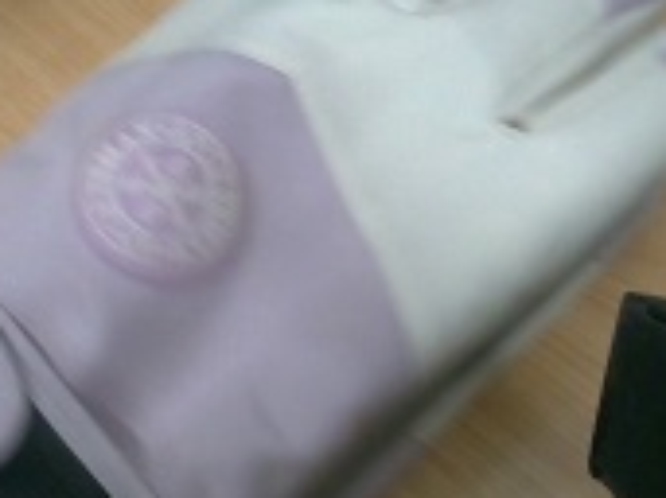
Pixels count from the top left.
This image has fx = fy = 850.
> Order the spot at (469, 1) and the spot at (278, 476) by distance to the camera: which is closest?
spot at (278, 476)
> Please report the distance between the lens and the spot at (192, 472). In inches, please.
4.8
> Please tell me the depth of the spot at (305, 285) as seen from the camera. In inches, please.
5.4
